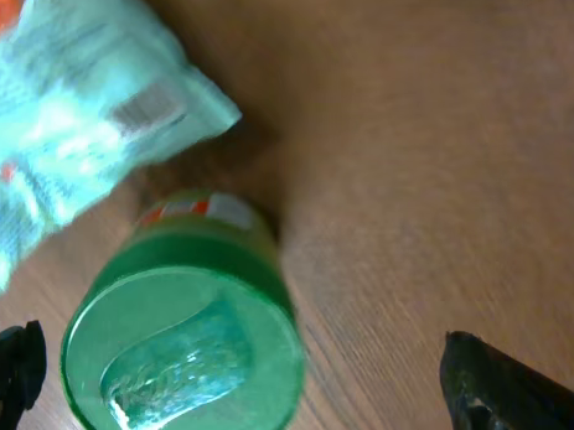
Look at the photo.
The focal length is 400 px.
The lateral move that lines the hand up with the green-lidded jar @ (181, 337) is 1.3 cm to the left.
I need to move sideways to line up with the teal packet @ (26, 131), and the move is 7.1 cm to the left.
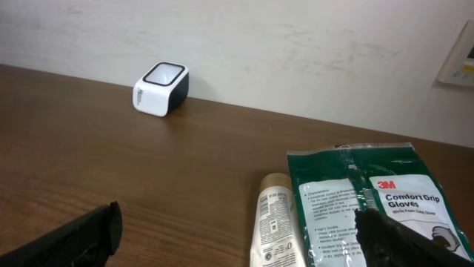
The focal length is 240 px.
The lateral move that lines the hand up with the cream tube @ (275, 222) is 4.3 cm to the right.
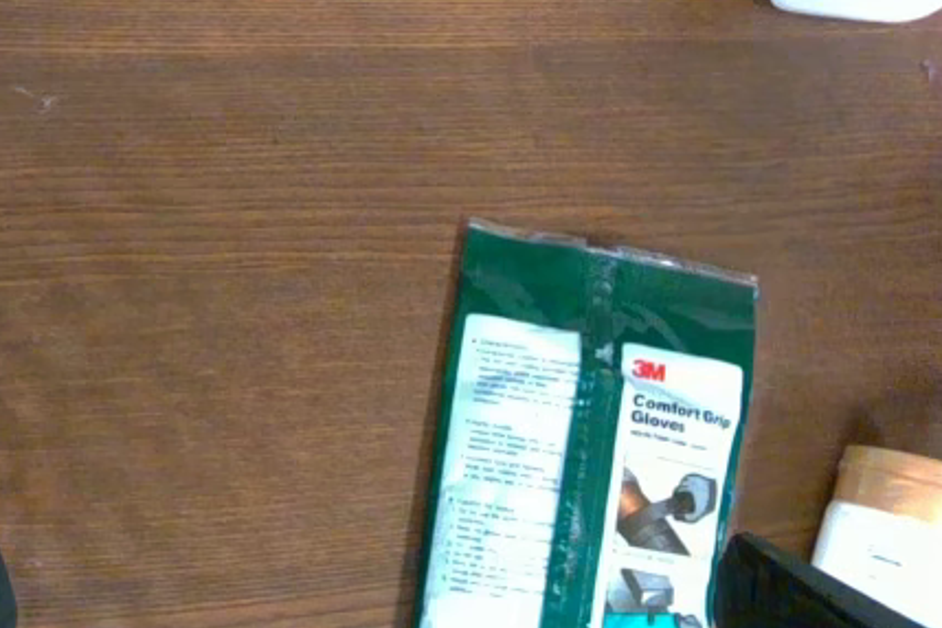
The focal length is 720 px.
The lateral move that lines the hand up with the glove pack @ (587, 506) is 9.3 cm to the right.
